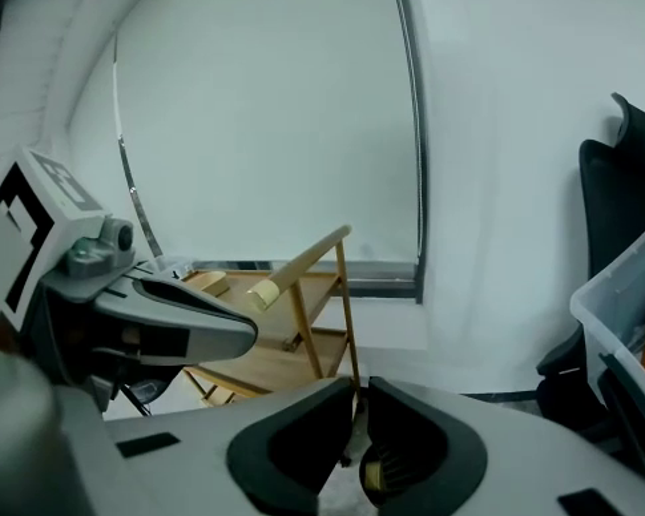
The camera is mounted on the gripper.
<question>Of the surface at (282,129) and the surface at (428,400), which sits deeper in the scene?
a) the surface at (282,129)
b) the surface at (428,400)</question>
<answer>a)</answer>
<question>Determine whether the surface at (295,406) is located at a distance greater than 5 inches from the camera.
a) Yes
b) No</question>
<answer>b)</answer>
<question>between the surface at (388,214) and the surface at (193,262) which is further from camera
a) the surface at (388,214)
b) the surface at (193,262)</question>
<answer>b)</answer>
